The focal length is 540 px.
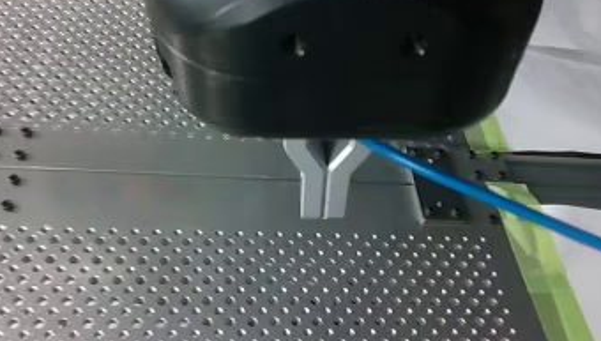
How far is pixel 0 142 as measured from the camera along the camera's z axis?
21.37 inches

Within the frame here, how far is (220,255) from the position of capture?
51.3 cm

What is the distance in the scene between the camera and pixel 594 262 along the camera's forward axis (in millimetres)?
590

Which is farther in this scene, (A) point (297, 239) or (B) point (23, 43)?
(B) point (23, 43)

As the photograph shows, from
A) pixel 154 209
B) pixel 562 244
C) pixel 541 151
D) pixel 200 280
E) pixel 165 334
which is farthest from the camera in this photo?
pixel 541 151

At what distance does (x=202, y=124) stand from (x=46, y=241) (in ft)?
0.678

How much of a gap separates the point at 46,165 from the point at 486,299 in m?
0.461

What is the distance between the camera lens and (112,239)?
1.649 ft

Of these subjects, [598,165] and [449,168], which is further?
[598,165]

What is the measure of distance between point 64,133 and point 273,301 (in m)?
0.285

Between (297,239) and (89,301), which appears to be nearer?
(89,301)

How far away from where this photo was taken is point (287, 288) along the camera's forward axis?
50.5 cm

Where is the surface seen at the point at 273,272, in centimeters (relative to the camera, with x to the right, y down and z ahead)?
(-2.6, 9.8, 51.3)

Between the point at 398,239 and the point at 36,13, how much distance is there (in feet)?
1.695

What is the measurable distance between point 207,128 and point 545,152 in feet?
1.364

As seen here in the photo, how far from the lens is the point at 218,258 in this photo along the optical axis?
1.675 feet

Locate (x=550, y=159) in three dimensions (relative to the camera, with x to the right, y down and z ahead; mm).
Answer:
(310, -13, 679)

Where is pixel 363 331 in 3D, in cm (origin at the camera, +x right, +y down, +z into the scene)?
(5.8, 14.8, 49.5)

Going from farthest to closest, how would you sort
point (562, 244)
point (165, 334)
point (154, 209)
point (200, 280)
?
point (562, 244)
point (154, 209)
point (200, 280)
point (165, 334)

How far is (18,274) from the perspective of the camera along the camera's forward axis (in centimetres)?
46.6

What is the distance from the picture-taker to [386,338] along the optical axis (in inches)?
19.49

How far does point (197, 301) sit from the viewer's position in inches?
18.98

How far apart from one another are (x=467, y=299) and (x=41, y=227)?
16.34 inches
